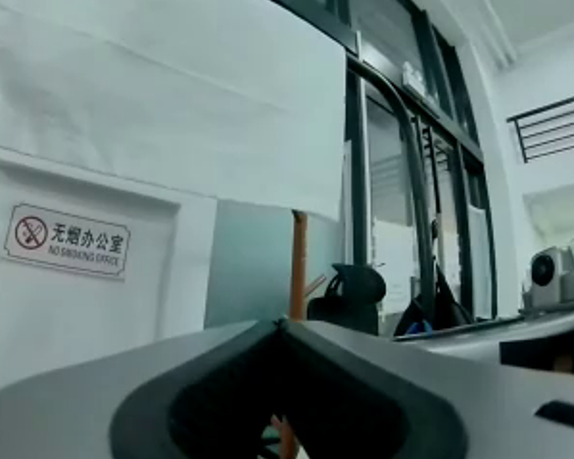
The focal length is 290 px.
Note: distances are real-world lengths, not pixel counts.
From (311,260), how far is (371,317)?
0.387m

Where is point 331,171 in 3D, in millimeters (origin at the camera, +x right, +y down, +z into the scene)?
(54, -69, 346)

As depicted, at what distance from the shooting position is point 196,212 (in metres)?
0.668

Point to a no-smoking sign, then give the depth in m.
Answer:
(70, 241), 0.515 m

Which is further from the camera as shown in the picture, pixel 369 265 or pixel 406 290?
pixel 406 290

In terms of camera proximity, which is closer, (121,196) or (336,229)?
(121,196)

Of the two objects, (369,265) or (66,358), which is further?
(369,265)

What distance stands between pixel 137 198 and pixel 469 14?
5.166 m

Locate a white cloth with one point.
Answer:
(143, 50)

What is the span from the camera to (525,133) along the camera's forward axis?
4.040m

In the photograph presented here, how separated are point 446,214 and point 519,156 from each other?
125.24 inches

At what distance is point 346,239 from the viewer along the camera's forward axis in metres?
1.569

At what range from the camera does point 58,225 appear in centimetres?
50.0

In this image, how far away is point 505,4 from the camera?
324.0 cm

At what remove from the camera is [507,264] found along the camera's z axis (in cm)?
312.0

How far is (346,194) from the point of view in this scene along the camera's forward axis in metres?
1.597

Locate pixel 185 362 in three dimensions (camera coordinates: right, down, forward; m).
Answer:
(-0.028, 0.038, 0.077)

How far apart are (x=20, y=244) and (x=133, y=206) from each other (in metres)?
0.247

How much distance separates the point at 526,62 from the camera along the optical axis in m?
3.901
